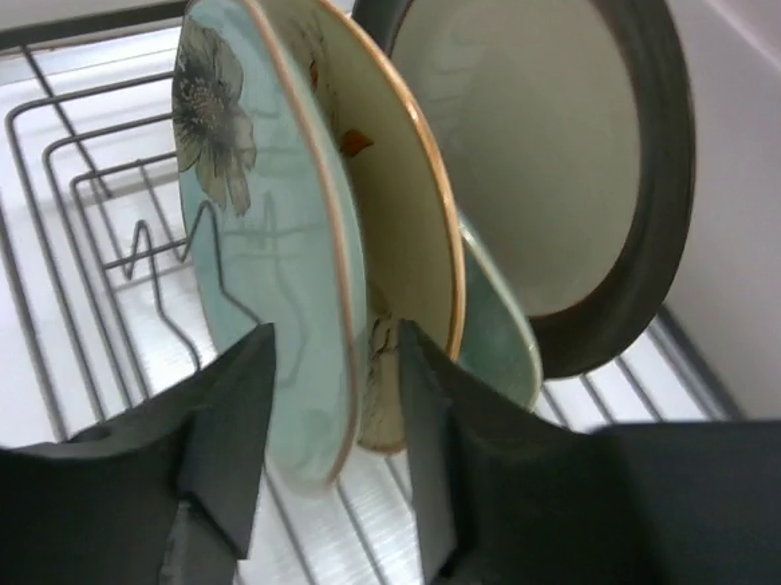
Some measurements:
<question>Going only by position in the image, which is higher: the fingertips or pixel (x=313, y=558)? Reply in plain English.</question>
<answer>The fingertips are higher in the image.</answer>
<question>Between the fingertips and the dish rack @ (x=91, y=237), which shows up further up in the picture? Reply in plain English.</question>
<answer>The dish rack @ (x=91, y=237) is further up in the picture.</answer>
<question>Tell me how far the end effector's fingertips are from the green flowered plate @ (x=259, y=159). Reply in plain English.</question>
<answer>Approximately 7 cm.</answer>
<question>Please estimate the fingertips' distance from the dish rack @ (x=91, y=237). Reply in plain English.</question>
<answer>About 23 cm from the dish rack.</answer>
